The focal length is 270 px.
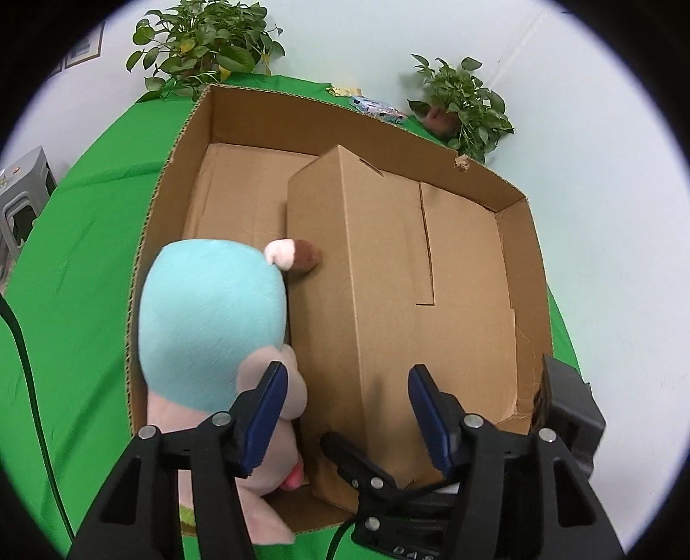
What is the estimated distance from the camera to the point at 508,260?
37.6 centimetres

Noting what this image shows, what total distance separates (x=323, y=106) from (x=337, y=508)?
343 millimetres

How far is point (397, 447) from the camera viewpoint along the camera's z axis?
0.558 feet

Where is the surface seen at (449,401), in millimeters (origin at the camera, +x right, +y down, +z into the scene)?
(39, 39, 91)

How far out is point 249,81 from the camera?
602mm

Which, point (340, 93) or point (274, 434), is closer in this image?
point (274, 434)

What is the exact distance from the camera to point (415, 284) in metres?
0.294

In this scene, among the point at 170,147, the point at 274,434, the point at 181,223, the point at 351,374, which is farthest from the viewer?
the point at 170,147

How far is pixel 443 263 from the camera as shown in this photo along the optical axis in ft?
1.044

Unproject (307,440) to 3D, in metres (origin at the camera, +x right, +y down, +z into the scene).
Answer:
(-0.029, 0.101, 0.171)

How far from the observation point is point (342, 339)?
6.63 inches

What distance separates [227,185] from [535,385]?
476 millimetres

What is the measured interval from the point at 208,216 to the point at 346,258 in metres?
0.141

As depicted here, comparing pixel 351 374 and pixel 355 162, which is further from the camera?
pixel 355 162

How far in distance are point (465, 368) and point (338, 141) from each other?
30.7cm

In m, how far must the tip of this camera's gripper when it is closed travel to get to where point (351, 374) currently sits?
0.036

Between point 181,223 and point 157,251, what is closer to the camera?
point 157,251

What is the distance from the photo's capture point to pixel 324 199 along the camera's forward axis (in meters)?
0.190

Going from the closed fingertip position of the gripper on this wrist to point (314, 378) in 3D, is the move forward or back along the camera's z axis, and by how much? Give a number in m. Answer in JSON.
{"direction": "forward", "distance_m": 0.045}

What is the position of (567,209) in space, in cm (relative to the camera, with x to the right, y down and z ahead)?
(67.8, -27.9, 57.5)

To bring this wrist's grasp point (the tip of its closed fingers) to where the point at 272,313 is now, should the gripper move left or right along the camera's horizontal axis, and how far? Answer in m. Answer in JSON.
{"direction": "left", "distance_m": 0.038}

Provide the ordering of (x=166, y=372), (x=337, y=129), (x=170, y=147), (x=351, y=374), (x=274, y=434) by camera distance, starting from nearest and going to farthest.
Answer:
(x=166, y=372), (x=274, y=434), (x=351, y=374), (x=337, y=129), (x=170, y=147)

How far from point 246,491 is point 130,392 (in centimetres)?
8.2

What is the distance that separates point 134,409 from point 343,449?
12.4cm

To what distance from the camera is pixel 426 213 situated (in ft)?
1.056

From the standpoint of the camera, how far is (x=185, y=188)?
0.183 m

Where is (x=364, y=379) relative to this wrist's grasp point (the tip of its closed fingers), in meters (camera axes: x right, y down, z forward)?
(0.011, 0.016, 0.032)
